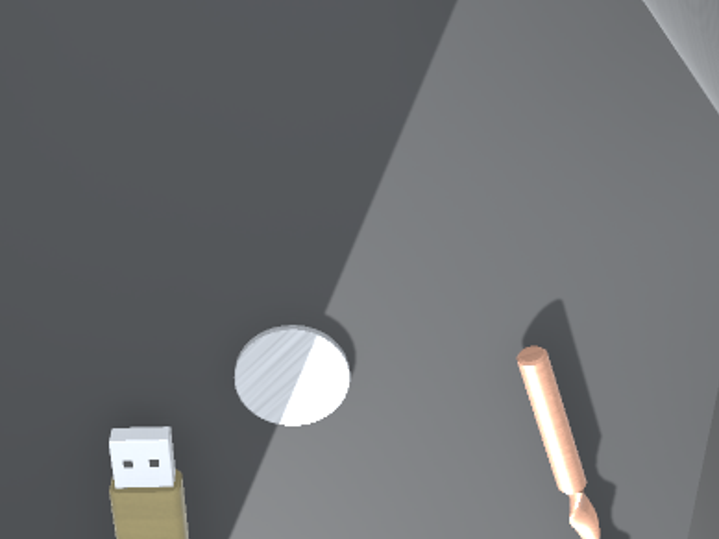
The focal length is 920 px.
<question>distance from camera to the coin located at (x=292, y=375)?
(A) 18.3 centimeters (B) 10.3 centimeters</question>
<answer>(A)</answer>
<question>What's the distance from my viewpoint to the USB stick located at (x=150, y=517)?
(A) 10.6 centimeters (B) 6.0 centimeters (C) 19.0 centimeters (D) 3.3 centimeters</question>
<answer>(C)</answer>
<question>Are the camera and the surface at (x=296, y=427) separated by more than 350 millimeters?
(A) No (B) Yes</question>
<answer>(A)</answer>
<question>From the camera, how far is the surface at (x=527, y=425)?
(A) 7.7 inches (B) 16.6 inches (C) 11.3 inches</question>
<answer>(A)</answer>
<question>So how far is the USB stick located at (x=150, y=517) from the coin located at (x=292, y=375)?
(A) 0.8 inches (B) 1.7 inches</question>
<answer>(B)</answer>
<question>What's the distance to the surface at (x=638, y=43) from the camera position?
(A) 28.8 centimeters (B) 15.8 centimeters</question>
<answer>(B)</answer>
